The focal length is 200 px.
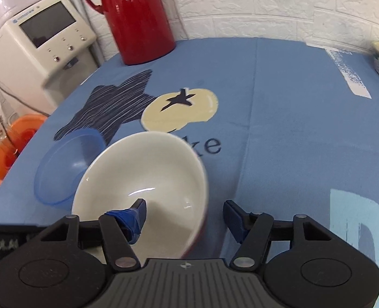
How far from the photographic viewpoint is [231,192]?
17.6 centimetres

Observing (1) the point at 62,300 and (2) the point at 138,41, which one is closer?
(1) the point at 62,300

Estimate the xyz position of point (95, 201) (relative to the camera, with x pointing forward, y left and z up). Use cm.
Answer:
(13.7, 7.1, -3.5)

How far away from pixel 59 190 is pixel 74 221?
0.538 ft

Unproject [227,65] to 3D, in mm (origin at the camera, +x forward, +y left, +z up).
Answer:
(322, -66, 152)

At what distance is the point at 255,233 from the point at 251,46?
40.4 cm

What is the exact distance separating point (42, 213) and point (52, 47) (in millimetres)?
427

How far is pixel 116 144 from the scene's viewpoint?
145mm

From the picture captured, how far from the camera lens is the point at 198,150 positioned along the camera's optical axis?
215mm

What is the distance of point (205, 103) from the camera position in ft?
0.873

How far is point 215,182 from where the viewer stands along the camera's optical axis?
18.7 centimetres

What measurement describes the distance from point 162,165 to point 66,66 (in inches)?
20.50

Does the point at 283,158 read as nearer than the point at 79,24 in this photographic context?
Yes

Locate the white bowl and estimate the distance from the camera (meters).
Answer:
(143, 173), 0.150 meters

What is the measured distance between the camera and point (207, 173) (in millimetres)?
195

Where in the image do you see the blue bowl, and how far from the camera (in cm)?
(62, 167), 21.8 cm

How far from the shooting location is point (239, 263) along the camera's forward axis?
56mm

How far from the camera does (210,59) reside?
0.352 meters

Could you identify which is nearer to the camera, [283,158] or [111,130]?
[283,158]
